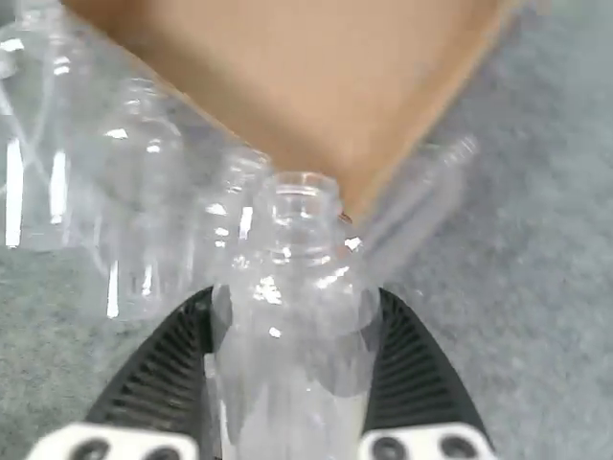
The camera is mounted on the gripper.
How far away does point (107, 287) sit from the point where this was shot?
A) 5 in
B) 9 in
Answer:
B
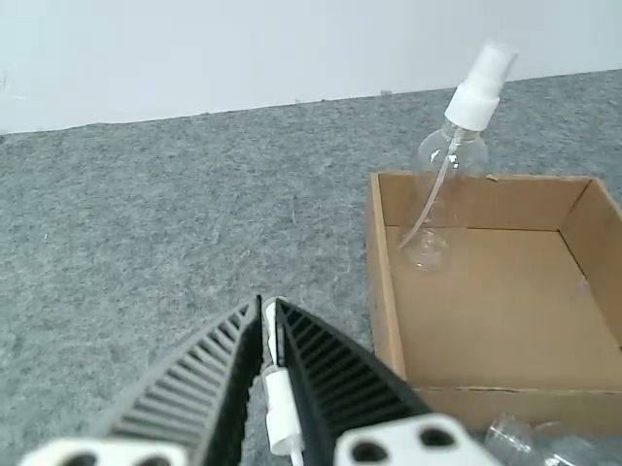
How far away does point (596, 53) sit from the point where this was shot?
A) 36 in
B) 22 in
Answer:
B
